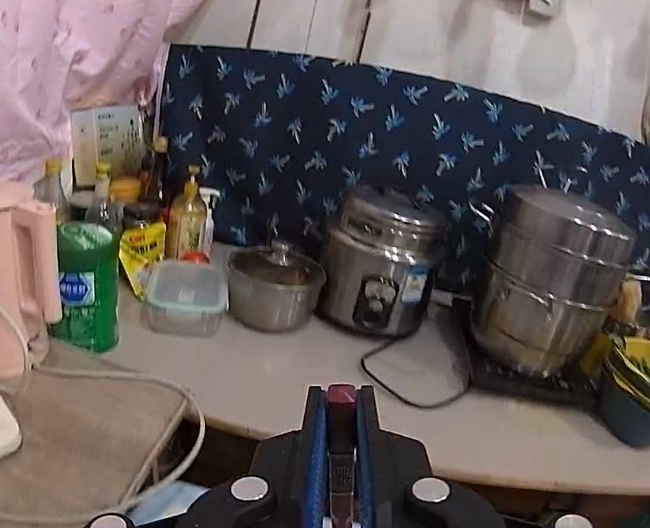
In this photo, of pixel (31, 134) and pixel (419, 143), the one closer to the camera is pixel (31, 134).
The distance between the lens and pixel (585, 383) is 81 cm.
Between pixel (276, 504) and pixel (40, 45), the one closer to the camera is pixel (276, 504).
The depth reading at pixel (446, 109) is 99 cm.
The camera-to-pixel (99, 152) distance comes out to 89 cm.
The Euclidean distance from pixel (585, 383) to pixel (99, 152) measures 113 cm.
